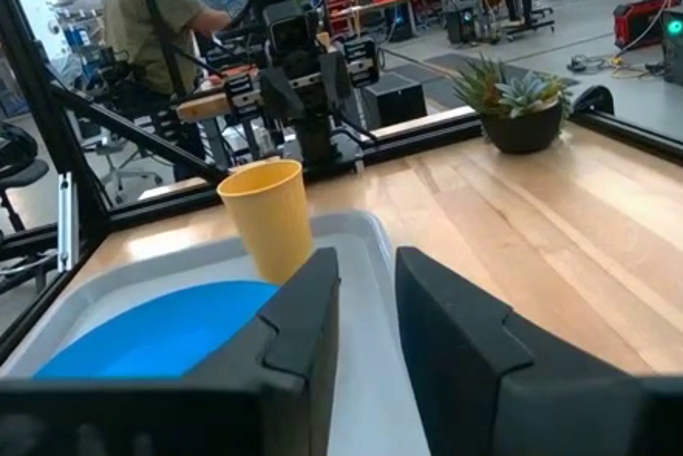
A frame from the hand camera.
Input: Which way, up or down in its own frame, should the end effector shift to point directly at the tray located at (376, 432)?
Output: down
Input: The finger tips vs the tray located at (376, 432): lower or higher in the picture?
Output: higher
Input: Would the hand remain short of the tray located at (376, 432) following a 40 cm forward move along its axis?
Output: no
